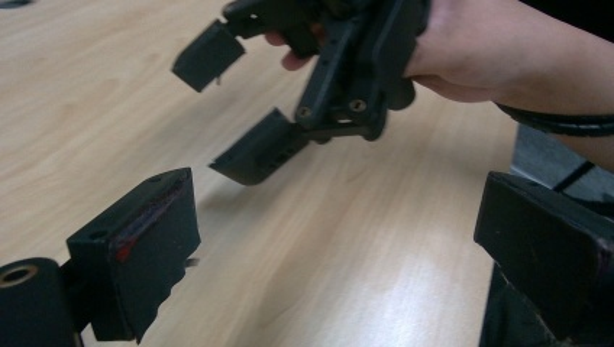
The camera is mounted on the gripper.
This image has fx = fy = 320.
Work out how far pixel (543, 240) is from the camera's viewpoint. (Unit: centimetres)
Roughly 6.8 cm from the viewpoint.
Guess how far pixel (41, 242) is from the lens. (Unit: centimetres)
Around 19.1 cm.
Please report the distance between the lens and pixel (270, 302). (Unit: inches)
The camera is 7.6 in from pixel (270, 302).
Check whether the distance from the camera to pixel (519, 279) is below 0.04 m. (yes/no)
no
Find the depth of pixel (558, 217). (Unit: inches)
Roughly 2.6 in from the viewpoint.
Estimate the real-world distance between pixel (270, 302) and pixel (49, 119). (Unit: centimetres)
22.1 cm
